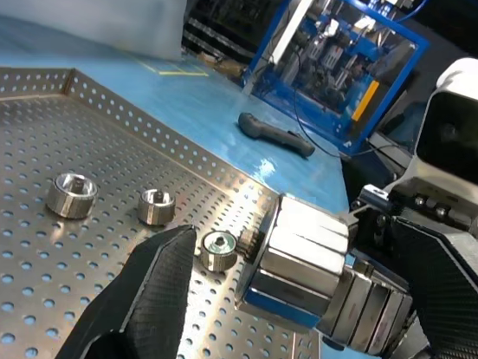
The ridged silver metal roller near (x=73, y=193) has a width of 4 centimetres.
